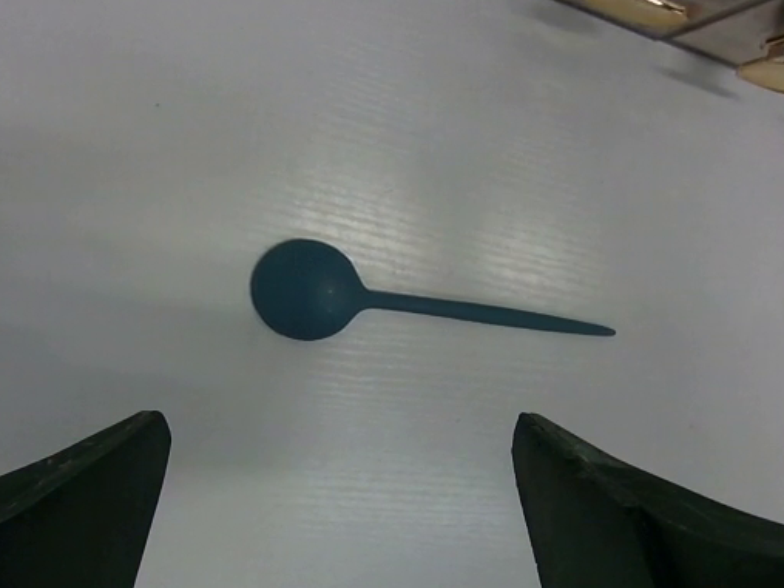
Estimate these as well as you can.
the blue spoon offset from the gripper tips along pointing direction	4 inches
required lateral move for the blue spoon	Left
